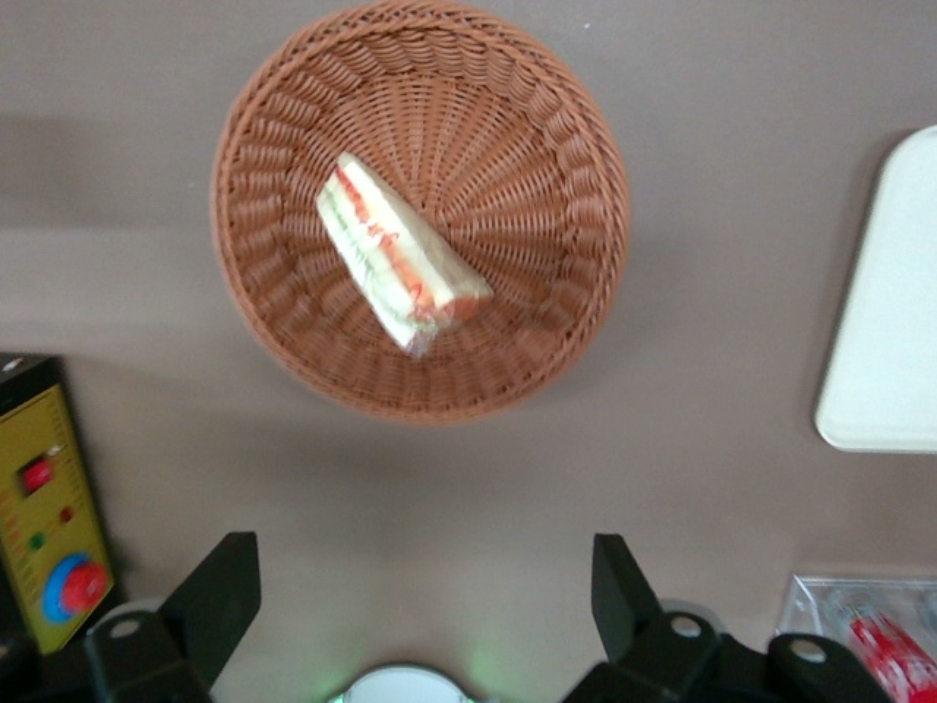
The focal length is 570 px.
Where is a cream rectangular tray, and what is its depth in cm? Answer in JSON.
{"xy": [886, 322], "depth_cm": 46.4}
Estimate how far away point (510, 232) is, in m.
0.434
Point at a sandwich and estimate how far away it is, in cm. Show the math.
Location: (394, 264)
Edges: (357, 284), (421, 220)
Size in the image = √((421 − 357)² + (284 − 220)²) = 91 px
Actual size ≈ 6.2 cm
Depth = focal length × actual size / size in the image = 570 × 6.2 / 91 = 38.8 cm
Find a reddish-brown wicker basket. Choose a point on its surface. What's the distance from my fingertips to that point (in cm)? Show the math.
Where the fingertips would meet: pixel (430, 541), depth ≈ 16.3 cm
Reddish-brown wicker basket: pixel (557, 295), depth ≈ 44.3 cm
Ahead = object depth − fingertip depth = 44.3 − 16.3 = 28.0 cm
Right of the fingertips ≈ 7.8 cm
Down from the fingertips ≈ -10.2 cm
Straight-line distance = √(ahead² + right² + down²) = √(28.0² + 7.8² + (-10.2)²) = 30.8 cm
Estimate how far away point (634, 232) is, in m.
0.445
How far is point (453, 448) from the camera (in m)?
0.525
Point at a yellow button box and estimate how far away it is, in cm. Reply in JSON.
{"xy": [53, 511], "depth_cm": 49.6}
